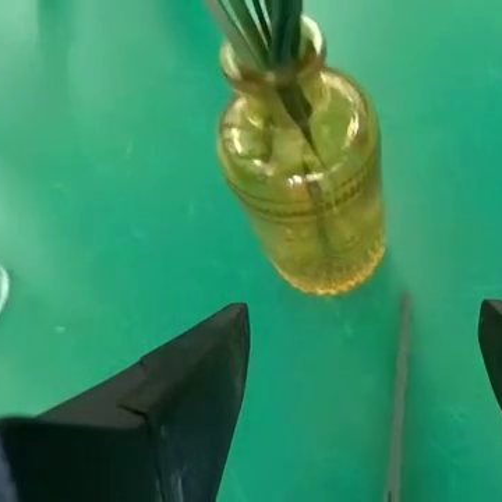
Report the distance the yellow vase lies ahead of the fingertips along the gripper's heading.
Roughly 5.5 centimetres.
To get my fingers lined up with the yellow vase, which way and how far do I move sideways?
Just about 1.4 centimetres to the left.
